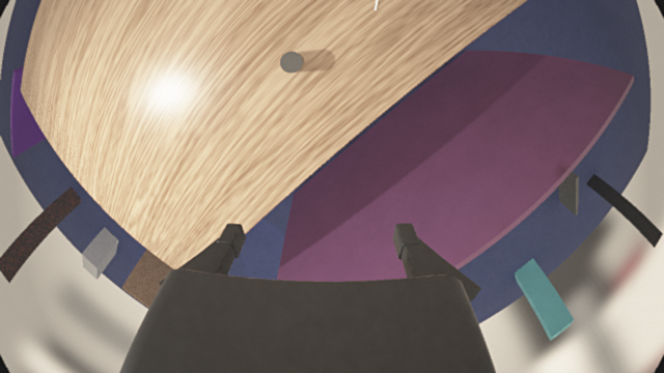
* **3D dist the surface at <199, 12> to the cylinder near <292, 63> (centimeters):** 21
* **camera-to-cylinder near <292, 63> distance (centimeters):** 30
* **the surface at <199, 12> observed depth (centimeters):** 27
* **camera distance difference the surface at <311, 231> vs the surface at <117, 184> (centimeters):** 58
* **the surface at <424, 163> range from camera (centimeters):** 74
